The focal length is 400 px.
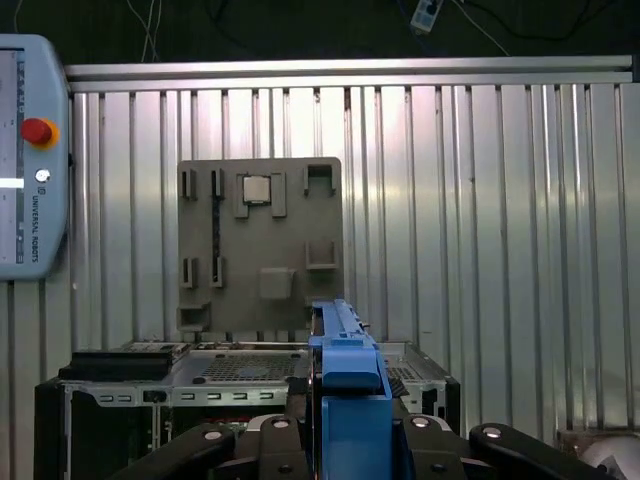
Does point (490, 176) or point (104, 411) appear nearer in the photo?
point (104, 411)

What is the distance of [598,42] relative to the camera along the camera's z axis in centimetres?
139.0

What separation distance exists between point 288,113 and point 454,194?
9.51 inches

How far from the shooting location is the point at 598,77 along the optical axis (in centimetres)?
52.6

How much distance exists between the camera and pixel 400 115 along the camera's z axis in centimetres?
52.0

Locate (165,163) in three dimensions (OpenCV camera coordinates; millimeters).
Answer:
(-197, -105, 514)

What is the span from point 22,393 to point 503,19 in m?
1.668

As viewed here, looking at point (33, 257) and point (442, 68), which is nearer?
point (33, 257)

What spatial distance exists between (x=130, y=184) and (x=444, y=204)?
40.9 centimetres

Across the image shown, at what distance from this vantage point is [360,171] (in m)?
0.517

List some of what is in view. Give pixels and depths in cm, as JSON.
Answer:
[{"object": "disk", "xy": [345, 384], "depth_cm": 12.2}]

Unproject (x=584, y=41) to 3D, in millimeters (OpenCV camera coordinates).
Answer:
(945, -719, 1389)

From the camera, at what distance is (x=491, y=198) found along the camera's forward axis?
51.9 cm

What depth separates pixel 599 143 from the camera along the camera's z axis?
1.720 feet

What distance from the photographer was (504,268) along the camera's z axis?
1.696 feet

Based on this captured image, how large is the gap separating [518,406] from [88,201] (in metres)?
0.619

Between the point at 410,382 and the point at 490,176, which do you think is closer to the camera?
the point at 410,382

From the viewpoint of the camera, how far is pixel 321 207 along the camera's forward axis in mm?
505
